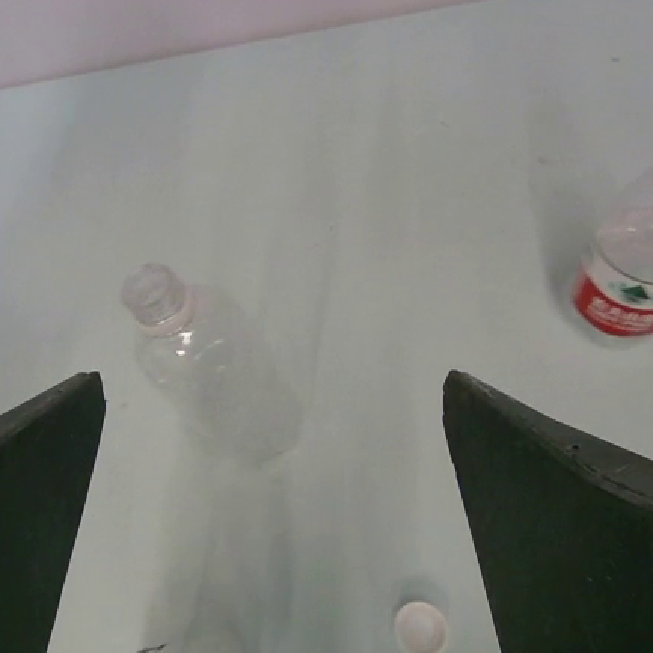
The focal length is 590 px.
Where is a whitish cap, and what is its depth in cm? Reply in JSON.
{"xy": [421, 628], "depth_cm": 35.0}
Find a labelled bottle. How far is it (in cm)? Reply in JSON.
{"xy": [638, 255], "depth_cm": 32.9}
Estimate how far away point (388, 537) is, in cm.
38.5
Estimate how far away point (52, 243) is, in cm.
59.8
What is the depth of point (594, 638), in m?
0.080
